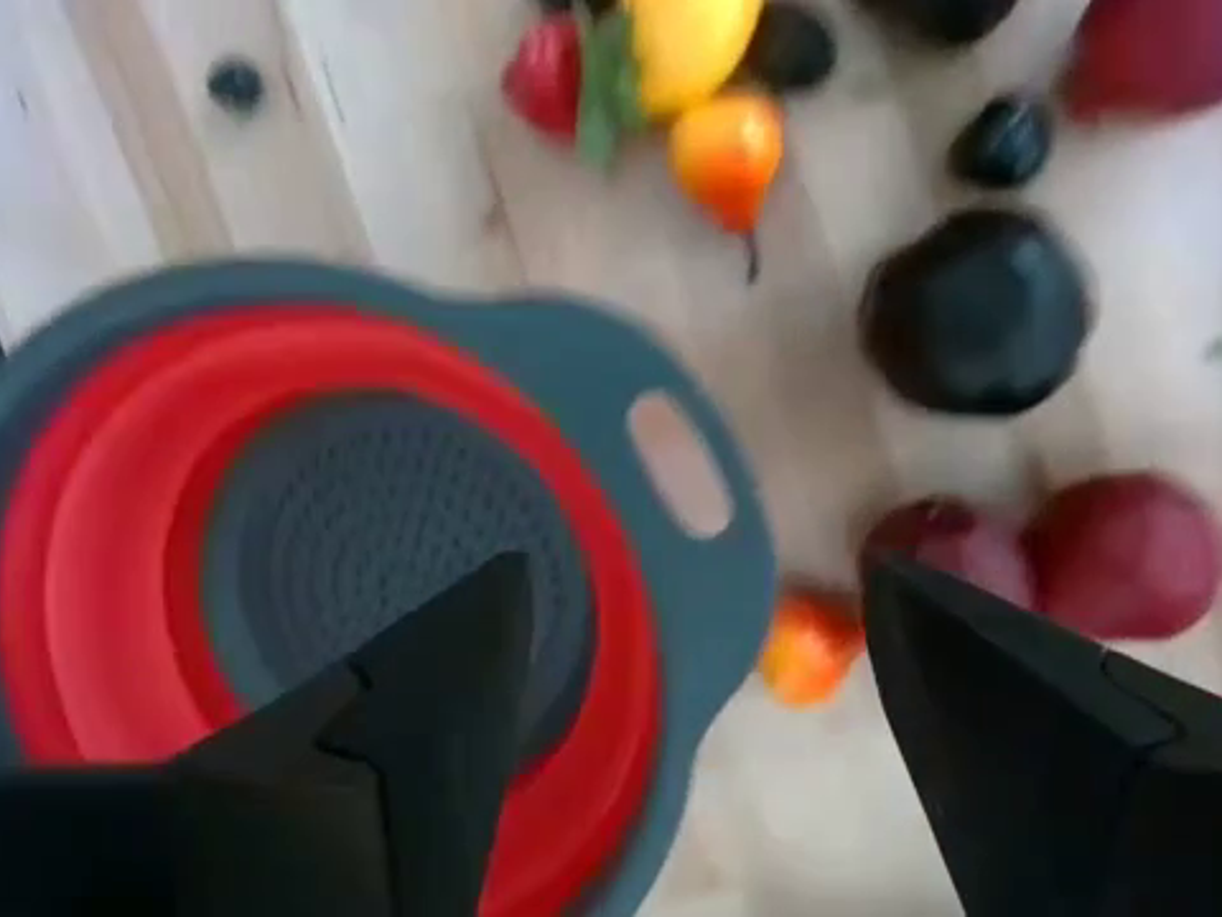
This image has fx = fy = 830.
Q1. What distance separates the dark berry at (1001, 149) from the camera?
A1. 21.3 centimetres

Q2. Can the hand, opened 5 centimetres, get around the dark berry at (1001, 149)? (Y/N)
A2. Y

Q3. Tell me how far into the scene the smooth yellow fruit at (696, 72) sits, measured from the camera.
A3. 21.5 centimetres

